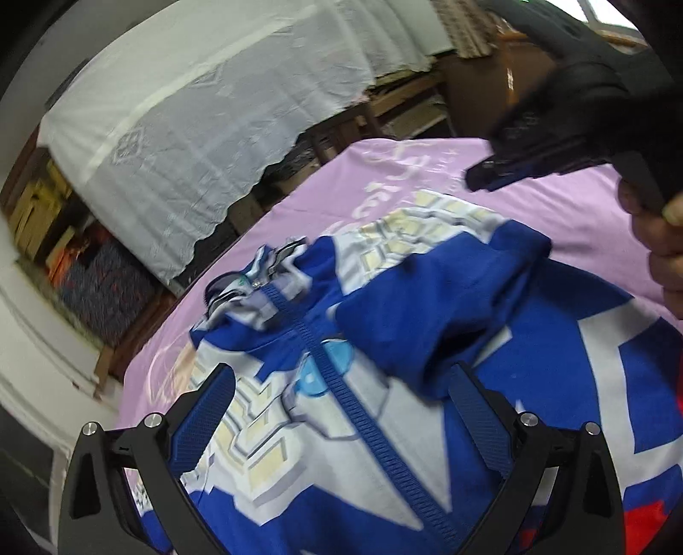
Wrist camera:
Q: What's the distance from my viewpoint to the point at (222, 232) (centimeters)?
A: 111.5 centimeters
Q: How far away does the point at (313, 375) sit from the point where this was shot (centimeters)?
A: 19.1 centimeters
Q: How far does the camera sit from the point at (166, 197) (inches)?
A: 32.9 inches
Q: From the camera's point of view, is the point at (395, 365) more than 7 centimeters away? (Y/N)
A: Y
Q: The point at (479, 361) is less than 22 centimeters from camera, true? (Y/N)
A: Y
